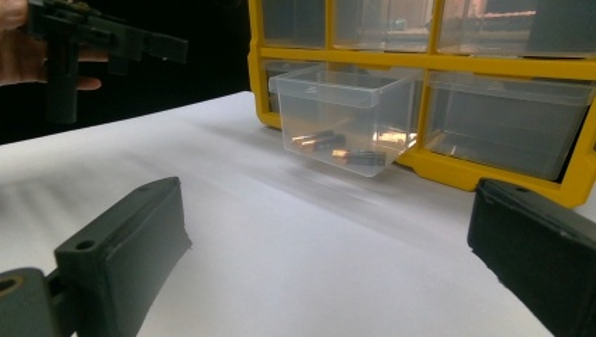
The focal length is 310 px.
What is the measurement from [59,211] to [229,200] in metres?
0.167

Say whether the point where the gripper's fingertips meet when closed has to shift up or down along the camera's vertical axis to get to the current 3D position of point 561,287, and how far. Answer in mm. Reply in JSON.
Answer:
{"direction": "down", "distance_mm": 17}

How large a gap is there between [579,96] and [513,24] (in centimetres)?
7.1

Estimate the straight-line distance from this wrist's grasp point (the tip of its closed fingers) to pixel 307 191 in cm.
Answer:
19.2

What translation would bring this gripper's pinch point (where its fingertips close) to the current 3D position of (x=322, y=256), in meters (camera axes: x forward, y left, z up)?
(0.109, -0.009, -0.057)

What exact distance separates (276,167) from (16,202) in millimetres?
273

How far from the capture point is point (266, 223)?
10.20 inches

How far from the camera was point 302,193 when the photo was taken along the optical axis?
0.300m

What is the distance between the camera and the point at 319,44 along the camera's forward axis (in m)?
0.371

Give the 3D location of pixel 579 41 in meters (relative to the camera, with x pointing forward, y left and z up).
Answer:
(0.211, -0.196, 0.088)

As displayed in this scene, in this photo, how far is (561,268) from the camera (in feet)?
0.197

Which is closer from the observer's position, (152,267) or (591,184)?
(152,267)

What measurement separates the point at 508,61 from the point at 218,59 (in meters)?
0.814

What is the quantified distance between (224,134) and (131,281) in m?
0.411

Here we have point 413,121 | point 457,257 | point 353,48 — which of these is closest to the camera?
point 457,257

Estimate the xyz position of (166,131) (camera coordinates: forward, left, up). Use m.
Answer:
(0.493, 0.212, 0.060)

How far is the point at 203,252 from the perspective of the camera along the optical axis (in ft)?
0.763

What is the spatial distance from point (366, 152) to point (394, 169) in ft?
0.279

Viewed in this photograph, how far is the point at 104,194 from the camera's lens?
1.052 ft

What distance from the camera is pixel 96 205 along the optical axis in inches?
11.84

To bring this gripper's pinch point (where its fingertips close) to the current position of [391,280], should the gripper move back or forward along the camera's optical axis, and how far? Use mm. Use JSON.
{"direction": "forward", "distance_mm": 85}

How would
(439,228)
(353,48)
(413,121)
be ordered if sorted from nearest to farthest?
1. (439,228)
2. (413,121)
3. (353,48)

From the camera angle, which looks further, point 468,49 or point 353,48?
point 353,48

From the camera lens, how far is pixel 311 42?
37.8 centimetres

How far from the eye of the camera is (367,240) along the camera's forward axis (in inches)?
9.18

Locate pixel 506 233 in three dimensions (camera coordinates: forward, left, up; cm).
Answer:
(7.3, -5.0, -1.6)
